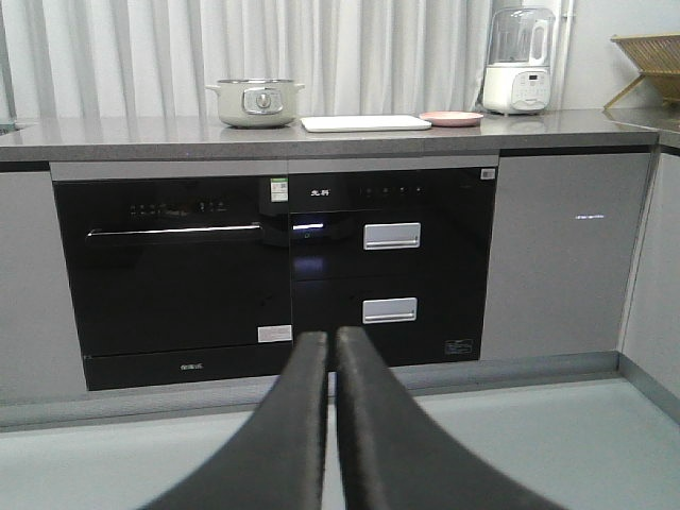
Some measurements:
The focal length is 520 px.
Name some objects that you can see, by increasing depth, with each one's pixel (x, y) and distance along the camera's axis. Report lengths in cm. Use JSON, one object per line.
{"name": "black built-in oven", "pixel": [172, 279], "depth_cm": 144.8}
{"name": "silver cooking pot", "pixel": [250, 102], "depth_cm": 153.0}
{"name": "black built-in oven", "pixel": [401, 256], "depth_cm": 153.2}
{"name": "pink bowl", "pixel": [436, 118], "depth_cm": 164.0}
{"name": "white cutting board", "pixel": [372, 122], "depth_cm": 165.3}
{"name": "white blender", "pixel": [517, 70], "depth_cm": 182.8}
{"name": "wooden dish rack", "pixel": [657, 57], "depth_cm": 187.9}

